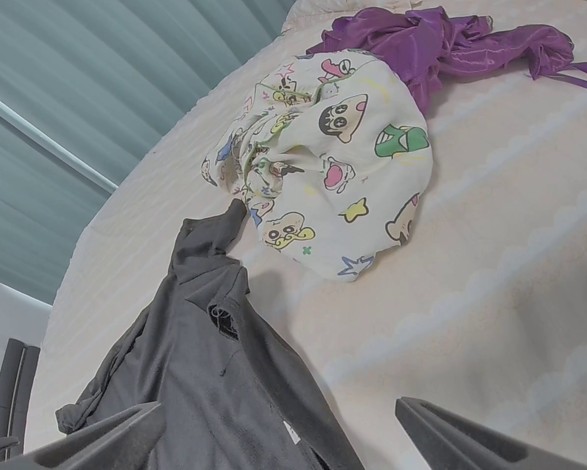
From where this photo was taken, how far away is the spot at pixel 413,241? Roughly 19.3 centimetres.
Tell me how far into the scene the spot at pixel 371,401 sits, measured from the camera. Depth: 14.2 centimetres.
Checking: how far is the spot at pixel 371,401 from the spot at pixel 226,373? Somewhere around 13.4 centimetres.
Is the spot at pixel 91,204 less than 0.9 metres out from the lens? nope
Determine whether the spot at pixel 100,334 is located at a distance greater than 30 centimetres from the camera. yep
